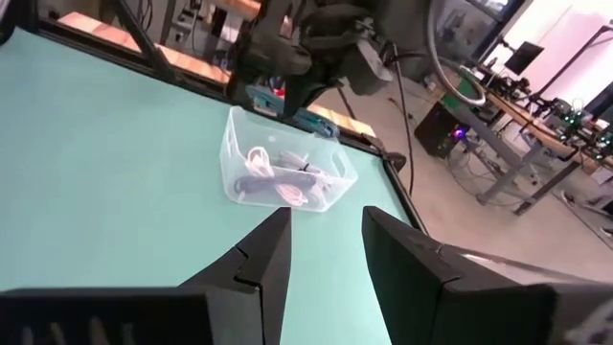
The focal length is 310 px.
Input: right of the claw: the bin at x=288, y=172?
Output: no
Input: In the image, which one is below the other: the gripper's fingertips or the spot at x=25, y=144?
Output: the gripper's fingertips
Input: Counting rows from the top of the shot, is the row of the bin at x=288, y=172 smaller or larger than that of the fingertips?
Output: smaller
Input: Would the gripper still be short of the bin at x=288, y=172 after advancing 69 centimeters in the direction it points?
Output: no
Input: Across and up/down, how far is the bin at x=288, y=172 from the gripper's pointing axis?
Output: 3.1 centimeters left, 9.5 centimeters down
